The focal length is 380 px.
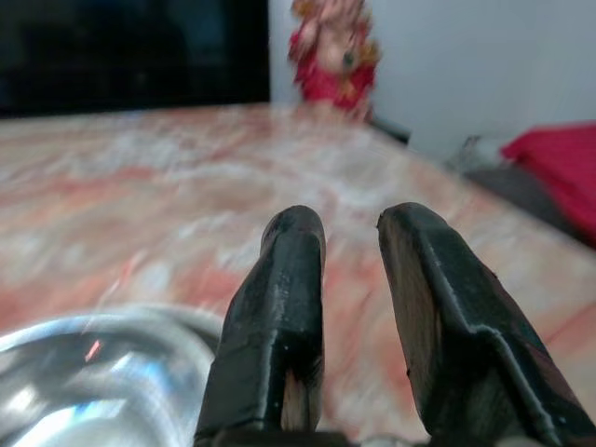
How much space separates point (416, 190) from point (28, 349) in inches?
15.94

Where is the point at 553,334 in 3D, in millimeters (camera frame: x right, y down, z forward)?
(174, 79, 255)

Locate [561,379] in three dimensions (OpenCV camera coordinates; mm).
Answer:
(43, 26, 61)

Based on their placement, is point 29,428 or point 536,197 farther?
point 536,197

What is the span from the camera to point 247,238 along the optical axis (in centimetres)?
35.2

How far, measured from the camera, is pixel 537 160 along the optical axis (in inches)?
33.83

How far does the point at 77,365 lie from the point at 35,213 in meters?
0.261

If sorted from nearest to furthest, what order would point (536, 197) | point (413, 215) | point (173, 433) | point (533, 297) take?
1. point (413, 215)
2. point (173, 433)
3. point (533, 297)
4. point (536, 197)

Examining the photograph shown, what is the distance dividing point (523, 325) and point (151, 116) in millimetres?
862

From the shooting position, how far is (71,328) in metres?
0.194

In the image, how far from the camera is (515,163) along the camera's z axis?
908mm

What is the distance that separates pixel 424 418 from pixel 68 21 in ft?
3.514

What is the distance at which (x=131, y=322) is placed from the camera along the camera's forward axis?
0.201m

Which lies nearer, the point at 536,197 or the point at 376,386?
the point at 376,386

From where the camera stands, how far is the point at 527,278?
308 millimetres

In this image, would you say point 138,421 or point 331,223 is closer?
point 138,421

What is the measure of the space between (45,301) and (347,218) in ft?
0.887

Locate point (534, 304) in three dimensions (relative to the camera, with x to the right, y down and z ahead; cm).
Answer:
(17.7, 6.4, 28.2)

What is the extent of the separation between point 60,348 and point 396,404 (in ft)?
0.576

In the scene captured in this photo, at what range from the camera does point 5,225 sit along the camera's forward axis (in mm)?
352

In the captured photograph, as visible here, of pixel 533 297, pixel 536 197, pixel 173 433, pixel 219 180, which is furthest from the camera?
pixel 536 197

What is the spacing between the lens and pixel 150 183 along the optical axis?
0.455m

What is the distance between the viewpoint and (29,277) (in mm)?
288
